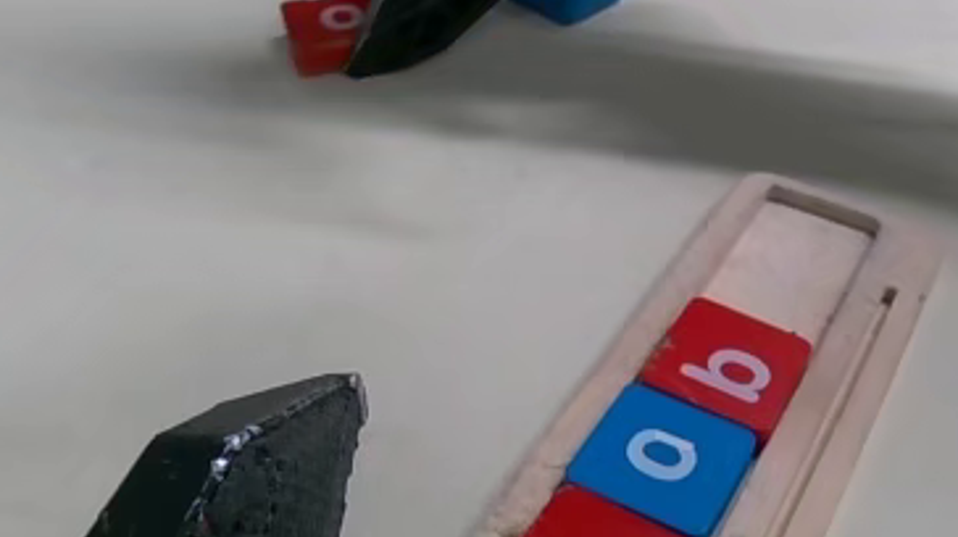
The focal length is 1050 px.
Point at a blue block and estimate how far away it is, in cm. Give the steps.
Pixel: (667, 459)
Opposite edges: (597, 426), (735, 491)
Apparent span = √((735 − 597)² + (491 − 426)²) = 153 px
Real span ≈ 3.2 cm
Distance = focal length × real span / apparent span = 1050 × 3.2 / 153 = 22.0 cm
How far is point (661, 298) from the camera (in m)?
0.259
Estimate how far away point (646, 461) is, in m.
0.213
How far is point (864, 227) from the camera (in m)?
0.294
